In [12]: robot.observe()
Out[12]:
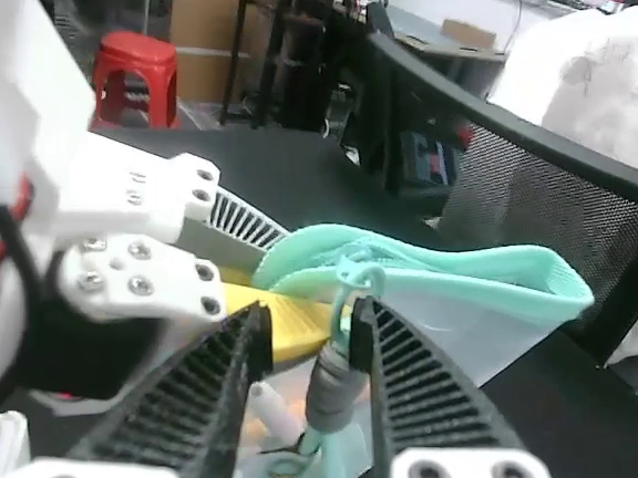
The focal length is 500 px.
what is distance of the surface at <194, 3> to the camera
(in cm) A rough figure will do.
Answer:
Approximately 147 cm.
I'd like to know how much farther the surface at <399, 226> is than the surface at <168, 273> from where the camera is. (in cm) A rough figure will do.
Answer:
Depth difference is 49 cm.
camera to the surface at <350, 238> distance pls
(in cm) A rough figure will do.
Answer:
It's roughly 17 cm from the lens.
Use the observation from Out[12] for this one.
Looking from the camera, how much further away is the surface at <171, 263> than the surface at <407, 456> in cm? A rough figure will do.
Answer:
Just about 5 cm.
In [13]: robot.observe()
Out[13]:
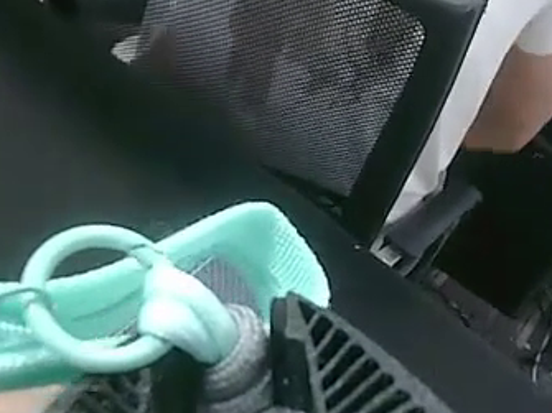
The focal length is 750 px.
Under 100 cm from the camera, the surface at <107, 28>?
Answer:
Yes
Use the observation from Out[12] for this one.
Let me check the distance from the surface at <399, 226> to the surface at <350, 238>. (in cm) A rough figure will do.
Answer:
About 45 cm apart.
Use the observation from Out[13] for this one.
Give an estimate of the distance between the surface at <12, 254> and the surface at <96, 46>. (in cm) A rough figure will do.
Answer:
Roughly 23 cm in a straight line.
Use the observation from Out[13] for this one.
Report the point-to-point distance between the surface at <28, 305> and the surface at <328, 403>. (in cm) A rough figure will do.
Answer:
Looks like 5 cm.
